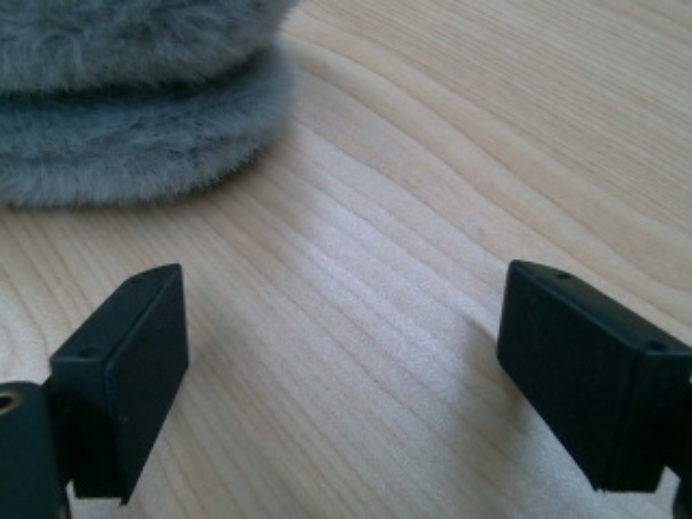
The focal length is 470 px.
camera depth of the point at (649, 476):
0.064 m
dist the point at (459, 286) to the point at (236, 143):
0.066 m
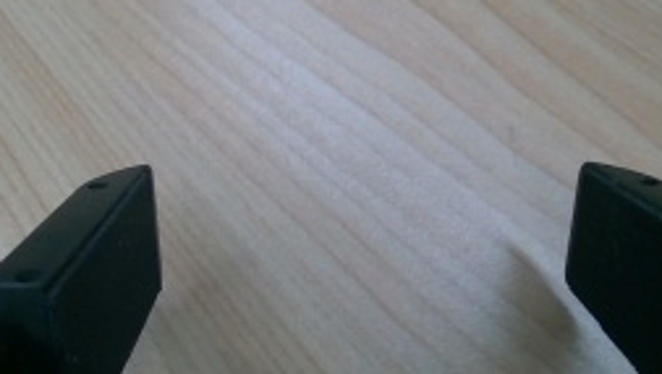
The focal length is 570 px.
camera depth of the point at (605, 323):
0.090 m
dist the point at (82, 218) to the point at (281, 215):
0.048 m
